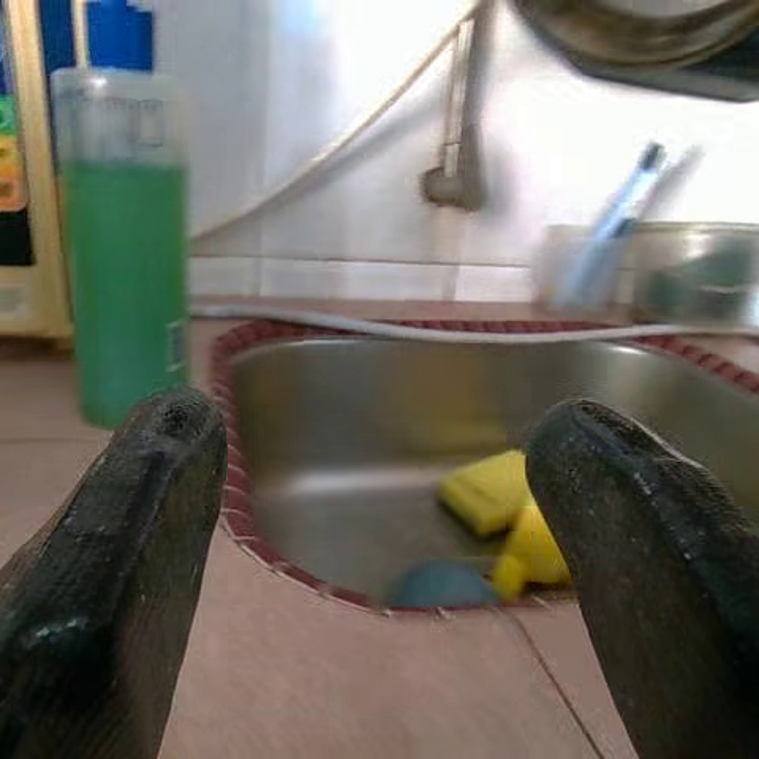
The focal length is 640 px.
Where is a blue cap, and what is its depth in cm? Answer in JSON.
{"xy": [119, 38], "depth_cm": 28.1}
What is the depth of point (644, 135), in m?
0.610
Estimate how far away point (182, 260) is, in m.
0.330
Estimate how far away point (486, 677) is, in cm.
20.3
